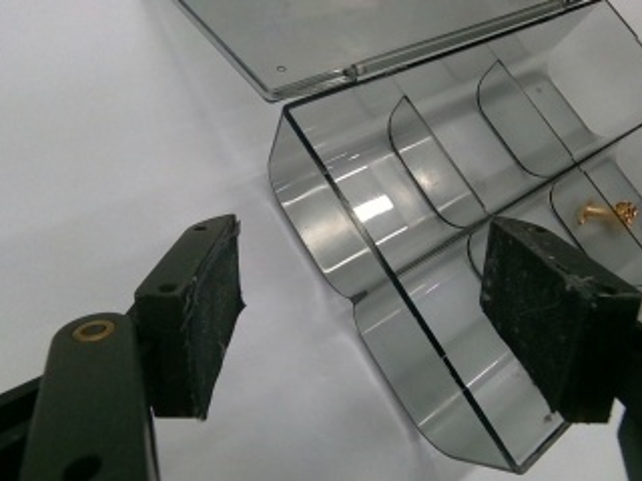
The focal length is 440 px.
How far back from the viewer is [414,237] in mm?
180

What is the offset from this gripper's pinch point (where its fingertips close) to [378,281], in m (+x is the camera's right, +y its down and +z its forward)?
(0.007, 0.010, 0.016)

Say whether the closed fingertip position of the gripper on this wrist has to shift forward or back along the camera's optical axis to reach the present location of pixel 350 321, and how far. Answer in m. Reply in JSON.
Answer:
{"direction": "forward", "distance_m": 0.049}

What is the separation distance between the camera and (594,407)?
0.242 feet

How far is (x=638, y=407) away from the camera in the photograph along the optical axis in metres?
0.066

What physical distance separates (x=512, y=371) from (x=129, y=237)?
0.499ft

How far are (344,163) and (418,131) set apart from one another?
39 millimetres

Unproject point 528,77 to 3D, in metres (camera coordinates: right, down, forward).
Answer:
(0.114, -0.090, 0.238)

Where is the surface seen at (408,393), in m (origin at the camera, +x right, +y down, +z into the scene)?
(0.029, 0.051, 0.145)

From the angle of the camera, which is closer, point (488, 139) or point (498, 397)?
point (498, 397)

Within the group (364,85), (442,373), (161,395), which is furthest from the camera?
(364,85)

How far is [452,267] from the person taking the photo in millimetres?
179

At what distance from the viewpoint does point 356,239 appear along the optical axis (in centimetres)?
12.8

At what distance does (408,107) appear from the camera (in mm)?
177

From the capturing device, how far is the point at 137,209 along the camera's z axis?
0.508 feet

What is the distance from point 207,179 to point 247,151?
0.068ft

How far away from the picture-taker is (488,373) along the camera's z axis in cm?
16.7

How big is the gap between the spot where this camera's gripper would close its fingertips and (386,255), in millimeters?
64

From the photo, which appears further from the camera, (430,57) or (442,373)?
(430,57)

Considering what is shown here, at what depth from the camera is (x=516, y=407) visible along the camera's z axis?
165 millimetres

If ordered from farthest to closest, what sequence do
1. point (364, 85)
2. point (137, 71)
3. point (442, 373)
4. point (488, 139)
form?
1. point (488, 139)
2. point (137, 71)
3. point (364, 85)
4. point (442, 373)

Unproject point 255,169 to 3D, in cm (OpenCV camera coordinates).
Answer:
(-2.6, -2.8, 17.3)

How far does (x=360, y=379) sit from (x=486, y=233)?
0.085 meters

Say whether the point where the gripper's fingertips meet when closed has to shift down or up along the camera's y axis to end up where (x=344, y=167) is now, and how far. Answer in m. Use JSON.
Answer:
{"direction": "up", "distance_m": 0.033}

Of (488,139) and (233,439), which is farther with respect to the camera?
(488,139)

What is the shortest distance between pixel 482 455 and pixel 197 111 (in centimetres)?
15.7

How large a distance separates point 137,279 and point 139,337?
8.4cm
